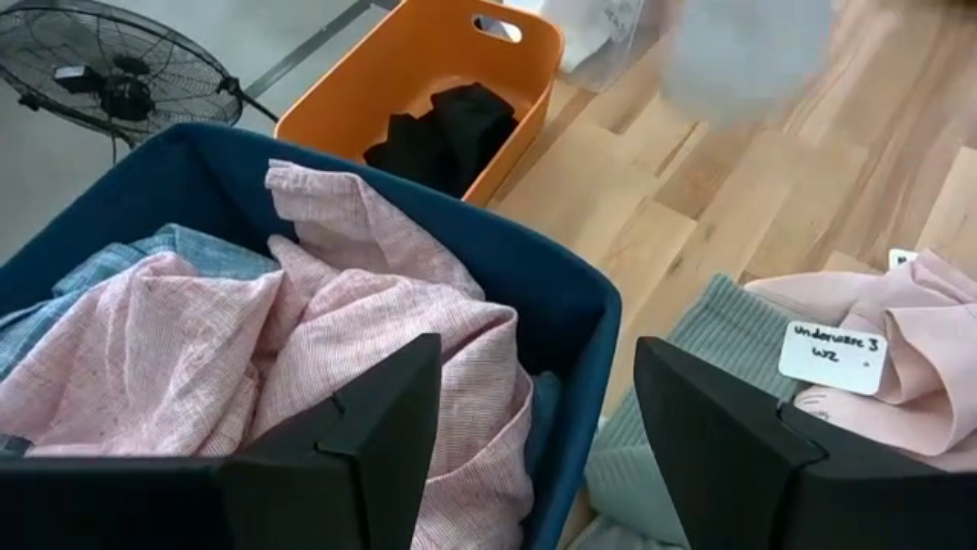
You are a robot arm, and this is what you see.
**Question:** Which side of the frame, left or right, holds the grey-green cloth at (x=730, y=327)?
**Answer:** right

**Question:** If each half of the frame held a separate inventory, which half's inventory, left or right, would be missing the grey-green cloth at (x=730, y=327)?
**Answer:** left

